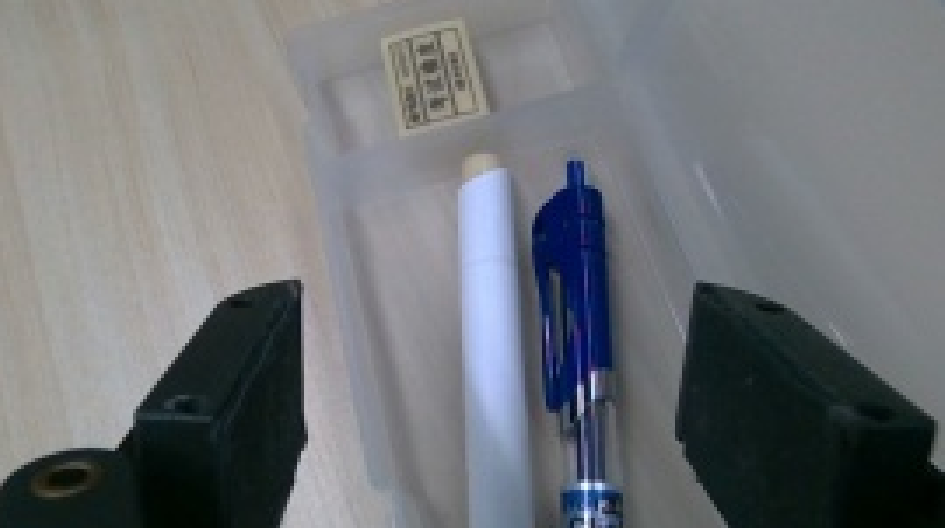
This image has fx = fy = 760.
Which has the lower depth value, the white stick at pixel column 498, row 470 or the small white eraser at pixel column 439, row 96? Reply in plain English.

Between the small white eraser at pixel column 439, row 96 and the white stick at pixel column 498, row 470, the nearer to the camera turns out to be the white stick.

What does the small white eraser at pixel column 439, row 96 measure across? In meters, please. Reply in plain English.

Measured across, the small white eraser at pixel column 439, row 96 comes to 0.022 m.

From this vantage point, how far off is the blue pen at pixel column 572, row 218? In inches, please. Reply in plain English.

From the viewpoint of this photo, the blue pen at pixel column 572, row 218 is 6.6 in away.

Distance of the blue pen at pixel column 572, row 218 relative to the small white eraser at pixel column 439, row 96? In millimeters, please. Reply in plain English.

The Euclidean distance from the small white eraser at pixel column 439, row 96 to the blue pen at pixel column 572, row 218 measures 46 mm.

